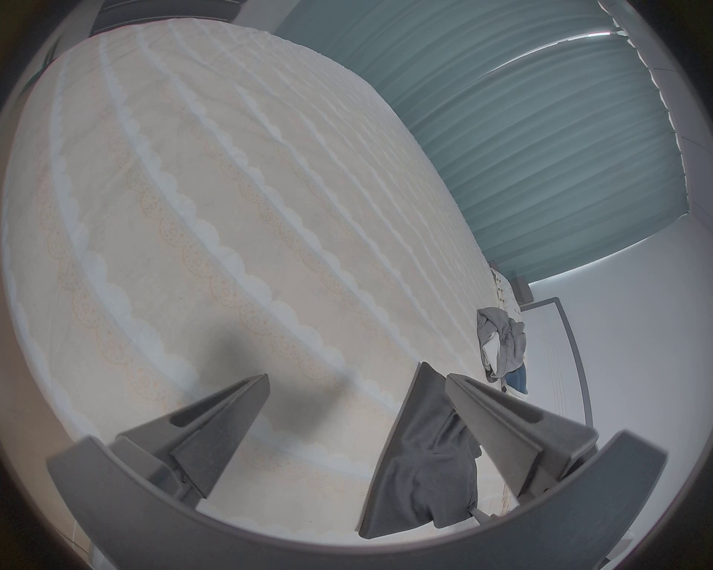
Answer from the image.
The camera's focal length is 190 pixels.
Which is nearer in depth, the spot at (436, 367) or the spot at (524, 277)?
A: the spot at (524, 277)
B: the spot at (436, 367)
B
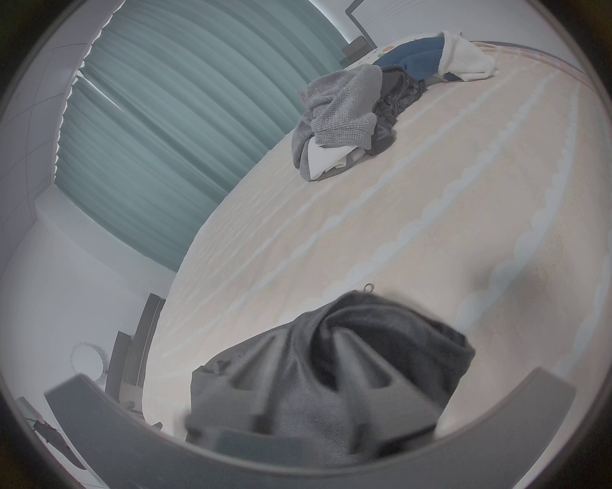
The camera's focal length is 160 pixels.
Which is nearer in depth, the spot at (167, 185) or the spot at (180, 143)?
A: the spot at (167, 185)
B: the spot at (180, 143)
B
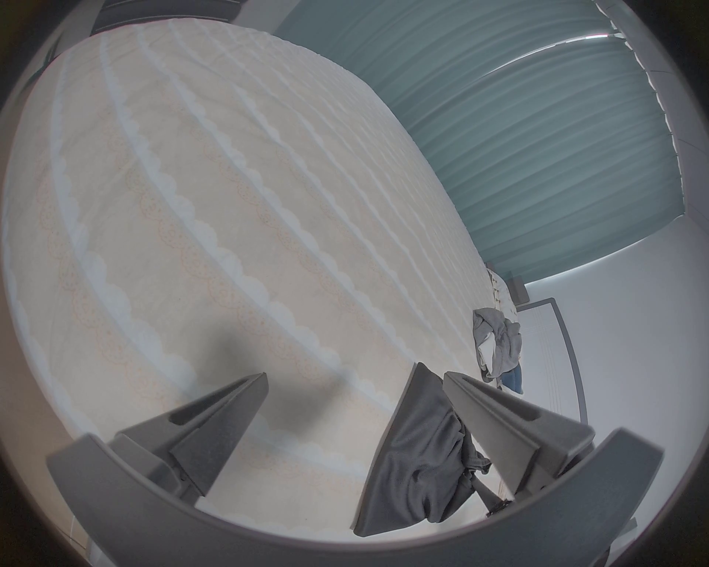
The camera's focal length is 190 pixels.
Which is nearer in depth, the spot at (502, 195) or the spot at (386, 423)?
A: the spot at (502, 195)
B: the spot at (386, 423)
B
